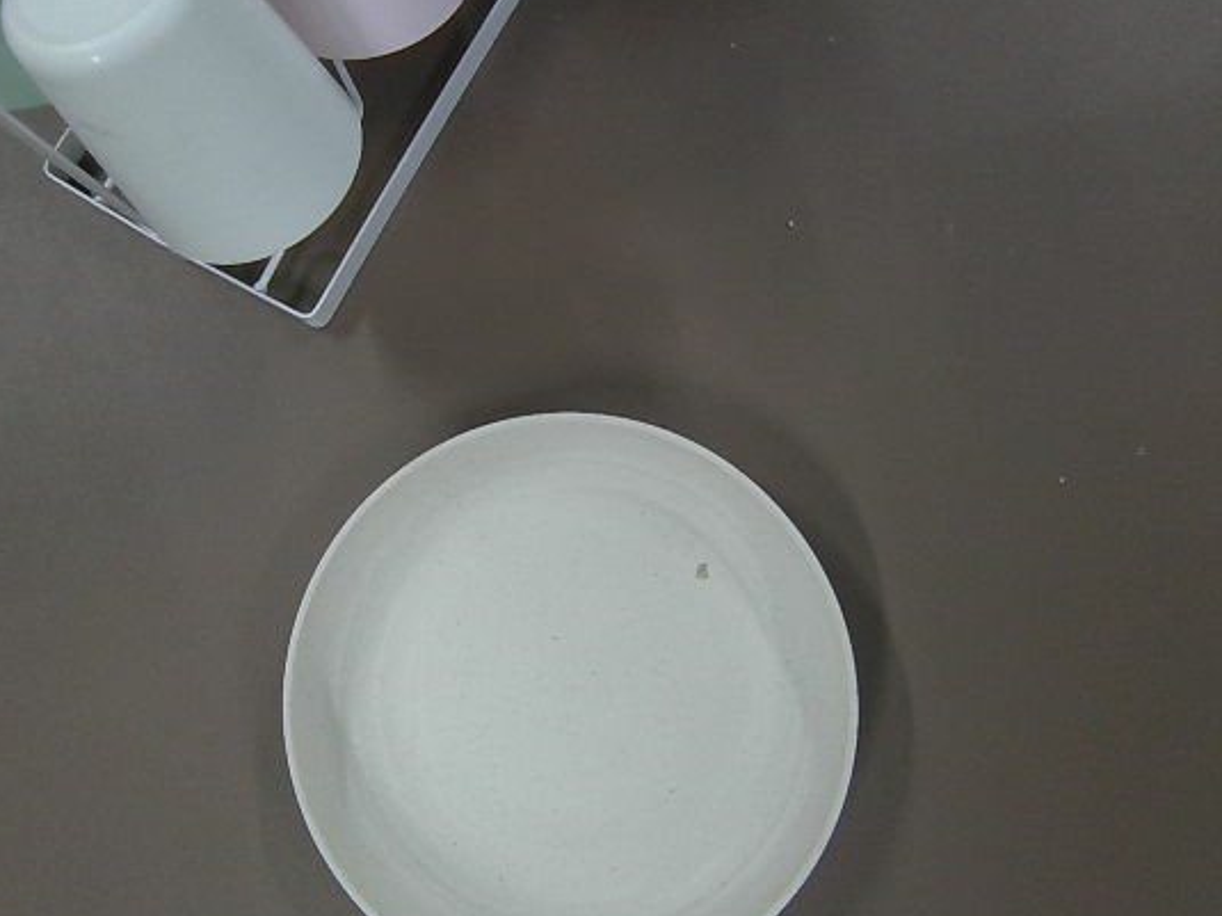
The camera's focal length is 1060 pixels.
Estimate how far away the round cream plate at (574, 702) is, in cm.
36.4
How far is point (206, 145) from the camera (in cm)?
29.1
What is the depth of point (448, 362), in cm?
41.3
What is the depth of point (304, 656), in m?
0.377
